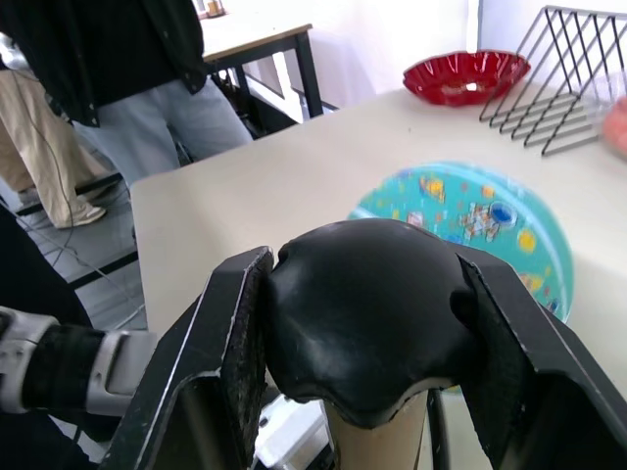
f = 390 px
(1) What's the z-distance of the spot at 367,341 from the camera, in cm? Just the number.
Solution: 6.4
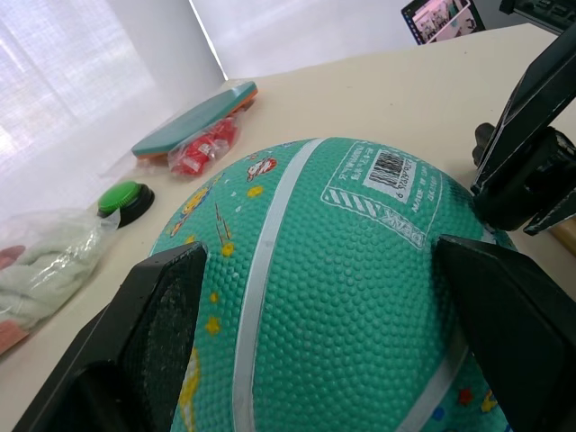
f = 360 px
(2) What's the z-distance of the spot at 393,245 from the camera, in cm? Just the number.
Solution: 9.7
